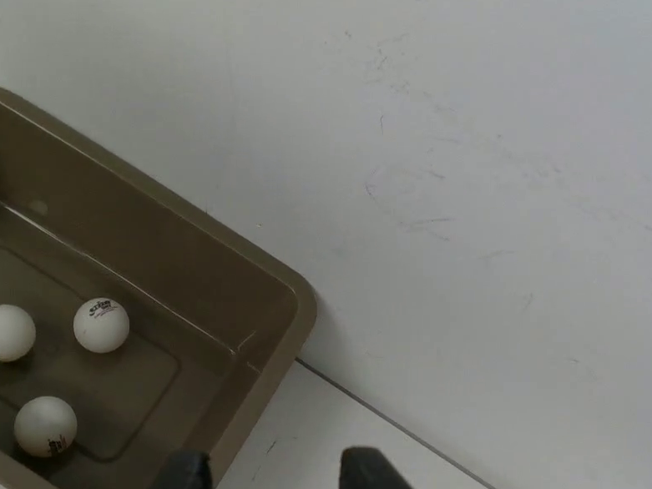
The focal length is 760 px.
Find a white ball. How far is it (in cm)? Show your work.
Position in the image: (4, 331)
Edge pixels: (5, 304), (5, 361)
Size in pixels = 361 - 304 = 57 px
Real size: about 3.9 cm
Distance = focal length * real size / size in pixels = 760 * 3.9 / 57 = 52.0 cm
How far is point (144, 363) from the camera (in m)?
0.559
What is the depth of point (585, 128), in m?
0.348
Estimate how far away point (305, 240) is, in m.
0.499
